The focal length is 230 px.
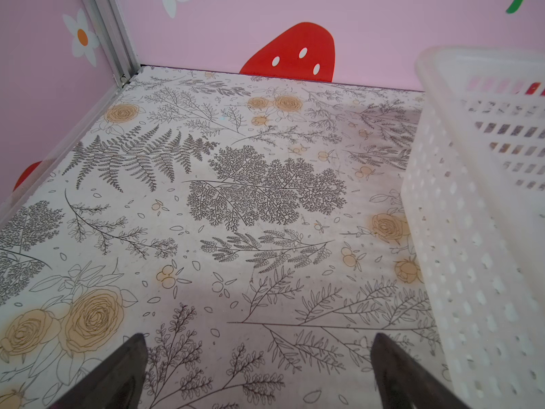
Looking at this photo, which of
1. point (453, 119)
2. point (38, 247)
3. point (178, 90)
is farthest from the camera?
point (178, 90)

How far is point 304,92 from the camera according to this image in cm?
34.0

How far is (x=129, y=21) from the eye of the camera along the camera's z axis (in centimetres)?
35.8

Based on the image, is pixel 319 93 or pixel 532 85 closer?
pixel 532 85

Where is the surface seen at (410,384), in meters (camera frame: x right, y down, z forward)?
(0.042, 0.051, 0.069)

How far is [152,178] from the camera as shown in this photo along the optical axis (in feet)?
0.73

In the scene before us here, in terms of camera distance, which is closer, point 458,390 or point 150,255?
point 458,390

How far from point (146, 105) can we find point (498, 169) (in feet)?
1.12

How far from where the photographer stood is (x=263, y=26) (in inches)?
13.98

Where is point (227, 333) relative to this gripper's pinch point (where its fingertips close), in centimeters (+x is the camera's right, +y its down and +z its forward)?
(-2.5, 2.6, 5.7)

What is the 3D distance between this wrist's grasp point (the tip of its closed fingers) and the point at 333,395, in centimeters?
7.8

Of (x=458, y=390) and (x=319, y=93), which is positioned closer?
(x=458, y=390)

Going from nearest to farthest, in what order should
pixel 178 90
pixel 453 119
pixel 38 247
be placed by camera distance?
pixel 453 119 < pixel 38 247 < pixel 178 90

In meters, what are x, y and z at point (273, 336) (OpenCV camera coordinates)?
(0.000, 0.083, 0.150)

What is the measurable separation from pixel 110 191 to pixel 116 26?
29.3 cm

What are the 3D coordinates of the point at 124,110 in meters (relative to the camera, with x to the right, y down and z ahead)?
(-0.191, -0.112, 0.288)

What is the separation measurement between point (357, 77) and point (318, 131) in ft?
0.58

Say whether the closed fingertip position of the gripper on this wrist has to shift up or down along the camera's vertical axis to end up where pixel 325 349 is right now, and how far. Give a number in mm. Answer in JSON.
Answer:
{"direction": "down", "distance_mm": 34}

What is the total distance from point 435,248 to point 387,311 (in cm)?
5.3

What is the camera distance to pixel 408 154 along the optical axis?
269 mm

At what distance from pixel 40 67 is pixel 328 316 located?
1.335ft

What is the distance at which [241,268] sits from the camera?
17.6cm

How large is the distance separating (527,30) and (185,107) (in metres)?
0.47

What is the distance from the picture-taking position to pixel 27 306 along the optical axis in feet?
0.48

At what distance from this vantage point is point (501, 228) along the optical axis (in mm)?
97

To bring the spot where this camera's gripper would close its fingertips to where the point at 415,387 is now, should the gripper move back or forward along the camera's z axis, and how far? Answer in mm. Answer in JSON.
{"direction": "back", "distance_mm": 24}

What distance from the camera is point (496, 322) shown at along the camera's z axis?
11.0cm
